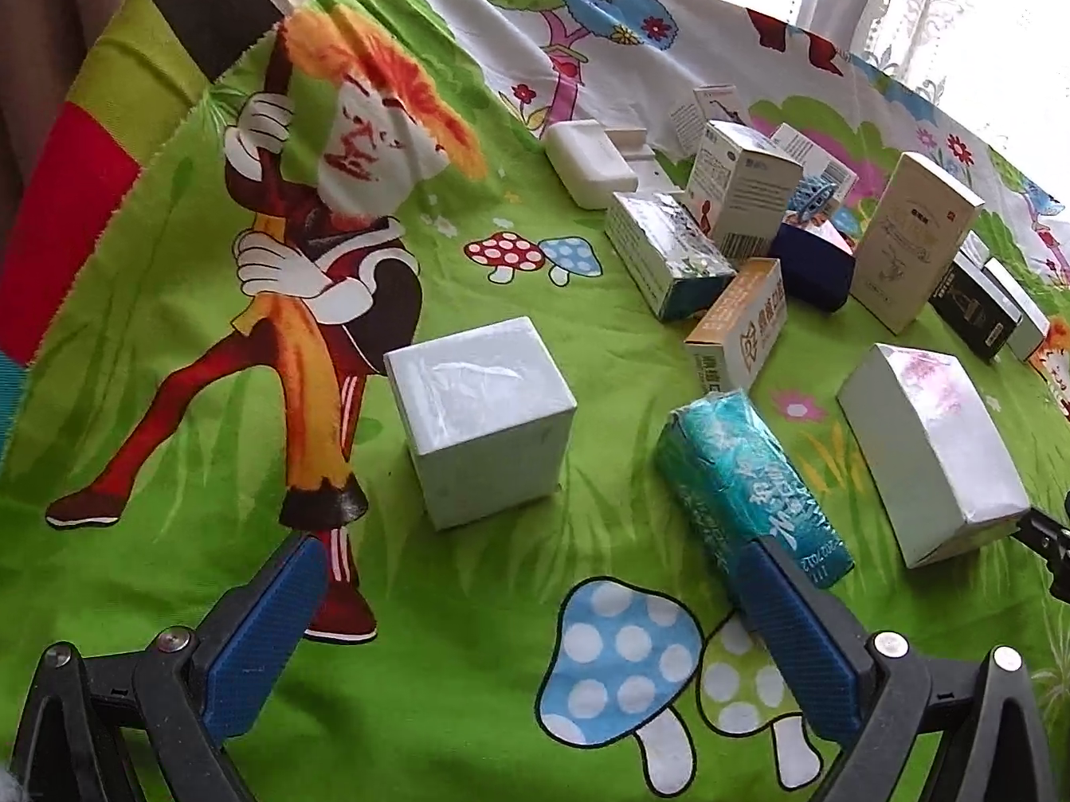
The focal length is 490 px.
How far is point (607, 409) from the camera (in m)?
0.173
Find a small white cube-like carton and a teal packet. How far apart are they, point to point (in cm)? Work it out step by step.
Small white cube-like carton: pixel (484, 401), depth ~ 11.5 cm
Teal packet: pixel (728, 469), depth ~ 13.2 cm
Difference across the image ~ 7.0 cm
Depth difference = 13.2 - 11.5 = 1.7 cm
Distance = sqrt(difference across the image**2 + depth difference**2) = sqrt(7.0**2 + 1.7**2) = 7.2 cm
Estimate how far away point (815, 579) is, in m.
0.111
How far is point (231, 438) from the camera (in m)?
0.116
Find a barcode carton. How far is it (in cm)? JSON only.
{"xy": [741, 185], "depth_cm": 20.1}
